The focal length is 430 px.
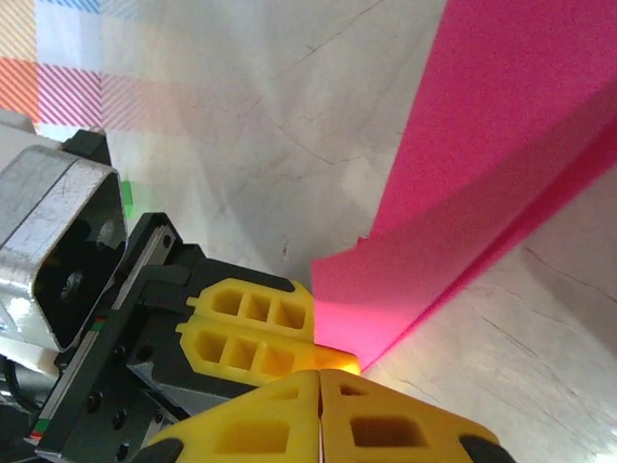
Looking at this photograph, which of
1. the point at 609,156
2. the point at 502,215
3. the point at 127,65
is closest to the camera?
the point at 609,156

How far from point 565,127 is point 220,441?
0.329 feet

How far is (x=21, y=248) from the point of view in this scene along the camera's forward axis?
9.5 centimetres

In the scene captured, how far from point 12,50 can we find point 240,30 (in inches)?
21.72

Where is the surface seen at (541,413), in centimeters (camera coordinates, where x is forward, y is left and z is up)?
(10.7, -6.0, -4.7)

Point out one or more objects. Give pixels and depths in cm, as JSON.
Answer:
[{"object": "paper", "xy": [513, 156], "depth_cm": 11.0}]

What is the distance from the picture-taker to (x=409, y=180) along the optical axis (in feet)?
0.460

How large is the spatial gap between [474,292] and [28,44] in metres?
0.729

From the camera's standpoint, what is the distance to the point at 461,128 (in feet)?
0.404

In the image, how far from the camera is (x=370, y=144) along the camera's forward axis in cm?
15.5

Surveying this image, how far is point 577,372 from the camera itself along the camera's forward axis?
0.100 metres

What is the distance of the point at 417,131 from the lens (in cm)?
13.7

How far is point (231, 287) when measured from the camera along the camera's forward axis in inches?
6.36

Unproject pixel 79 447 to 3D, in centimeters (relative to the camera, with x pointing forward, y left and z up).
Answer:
(12.7, 6.9, -6.5)

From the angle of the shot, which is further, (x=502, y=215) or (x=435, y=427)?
(x=502, y=215)

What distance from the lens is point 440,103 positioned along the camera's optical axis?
0.129m

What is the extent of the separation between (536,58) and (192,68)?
25.4 centimetres

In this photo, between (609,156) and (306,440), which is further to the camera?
(609,156)
